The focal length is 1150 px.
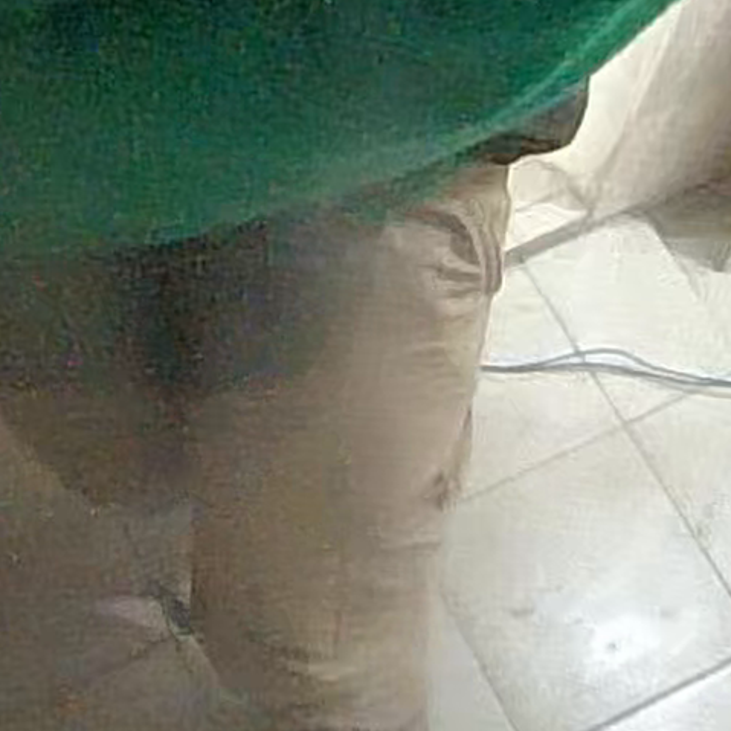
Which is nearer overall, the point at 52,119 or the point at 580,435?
the point at 52,119

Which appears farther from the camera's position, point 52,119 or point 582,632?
point 582,632

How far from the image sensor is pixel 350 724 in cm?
87.8

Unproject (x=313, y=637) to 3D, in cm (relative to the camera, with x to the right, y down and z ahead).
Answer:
(-3.3, 17.6, 73.3)

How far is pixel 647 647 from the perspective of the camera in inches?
52.13

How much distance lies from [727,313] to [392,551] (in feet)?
3.018

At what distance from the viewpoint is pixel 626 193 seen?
4.771 ft

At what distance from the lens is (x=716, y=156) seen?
4.817 ft

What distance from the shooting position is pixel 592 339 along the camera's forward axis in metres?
1.456

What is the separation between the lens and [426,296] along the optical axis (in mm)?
546

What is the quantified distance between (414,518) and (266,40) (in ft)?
1.331

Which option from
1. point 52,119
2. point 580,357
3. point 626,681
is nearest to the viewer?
point 52,119

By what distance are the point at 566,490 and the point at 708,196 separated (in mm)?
409

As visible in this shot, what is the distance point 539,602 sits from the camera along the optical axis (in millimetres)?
1348

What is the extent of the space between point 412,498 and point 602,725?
0.758m

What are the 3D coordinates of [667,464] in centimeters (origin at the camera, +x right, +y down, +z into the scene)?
(35.8, 12.0, 140.0)

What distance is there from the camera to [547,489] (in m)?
1.394

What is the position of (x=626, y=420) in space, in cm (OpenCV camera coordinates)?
(31.3, 6.9, 142.0)

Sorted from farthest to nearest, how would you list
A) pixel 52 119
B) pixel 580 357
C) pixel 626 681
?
1. pixel 580 357
2. pixel 626 681
3. pixel 52 119

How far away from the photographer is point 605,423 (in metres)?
1.420

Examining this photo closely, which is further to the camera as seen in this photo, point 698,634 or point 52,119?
point 698,634

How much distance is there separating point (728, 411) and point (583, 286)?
0.760 ft

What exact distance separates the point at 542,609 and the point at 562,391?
26.8 centimetres
